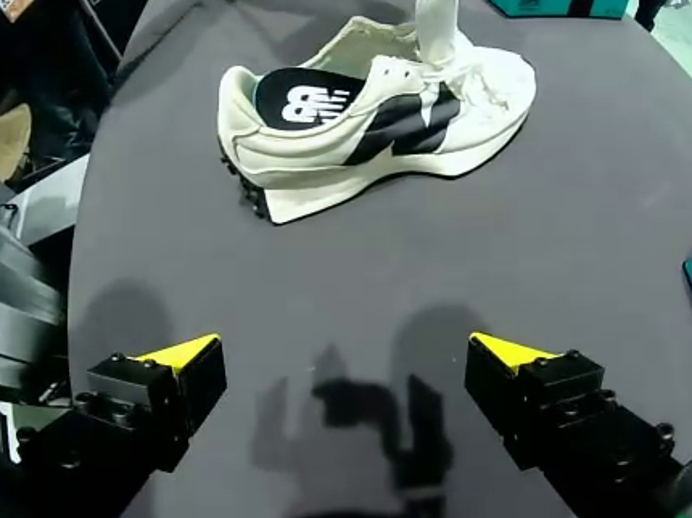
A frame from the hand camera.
Tell me how far into the scene point (x=528, y=330) sits, measured from the camera.
[A] 0.117 meters
[B] 0.061 meters
[C] 0.226 meters
[D] 0.435 meters
[C] 0.226 meters
Let me check the distance from point (x=382, y=367) to point (x=205, y=163).
[A] 0.117 meters
[B] 0.551 meters
[C] 0.254 meters
[D] 1.193 meters
[C] 0.254 meters
What is the true 3D distance from point (x=370, y=291) to point (x=528, y=330)?
[A] 0.124 meters
[B] 0.183 meters
[A] 0.124 meters
Are the camera and point (x=279, y=388) separated by more than 0.1 meters?
[A] Yes
[B] No
[A] Yes
Work out which of point (x=253, y=496) and point (x=483, y=206) is closer to the camera.
[A] point (x=253, y=496)
[B] point (x=483, y=206)
[A] point (x=253, y=496)
